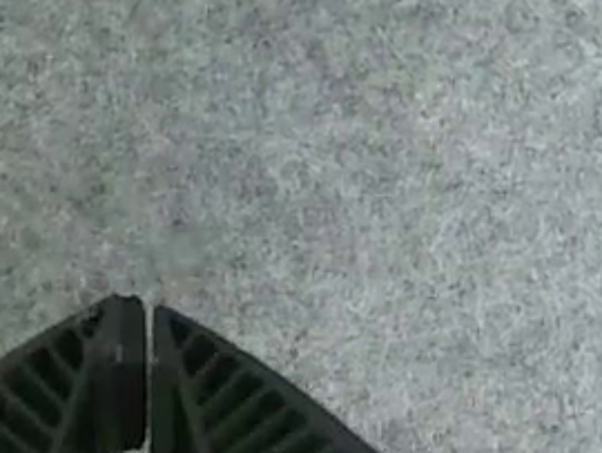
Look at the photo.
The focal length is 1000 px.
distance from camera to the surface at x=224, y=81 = 0.24 metres
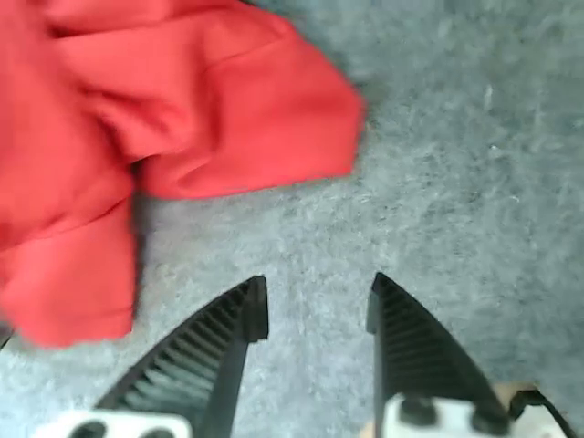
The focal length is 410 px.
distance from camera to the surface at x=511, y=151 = 0.19 metres
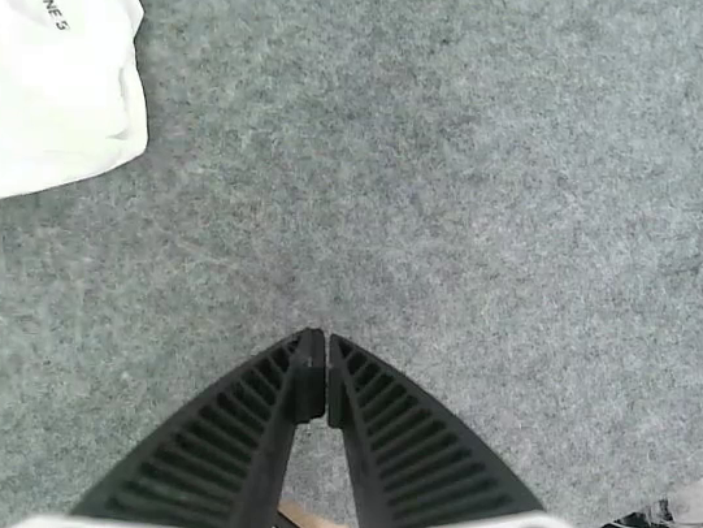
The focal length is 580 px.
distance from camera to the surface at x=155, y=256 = 0.24 metres
